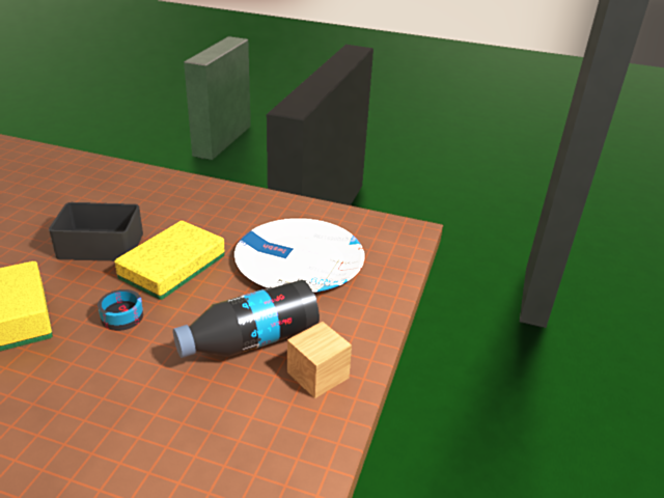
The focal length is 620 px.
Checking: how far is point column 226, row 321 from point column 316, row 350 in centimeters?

9.3

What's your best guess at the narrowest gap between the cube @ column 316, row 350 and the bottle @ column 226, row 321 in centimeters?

2.0

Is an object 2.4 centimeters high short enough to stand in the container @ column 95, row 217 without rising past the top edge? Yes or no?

Yes

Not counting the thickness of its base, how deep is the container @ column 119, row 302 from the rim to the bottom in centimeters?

1.6

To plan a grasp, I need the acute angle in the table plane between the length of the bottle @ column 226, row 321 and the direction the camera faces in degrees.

60

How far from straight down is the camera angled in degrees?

56

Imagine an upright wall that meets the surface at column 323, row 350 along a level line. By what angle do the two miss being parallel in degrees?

90

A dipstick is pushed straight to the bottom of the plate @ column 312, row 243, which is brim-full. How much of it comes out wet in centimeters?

1.0

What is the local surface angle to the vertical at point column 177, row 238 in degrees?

90

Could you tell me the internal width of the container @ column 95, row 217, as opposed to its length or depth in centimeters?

6.4

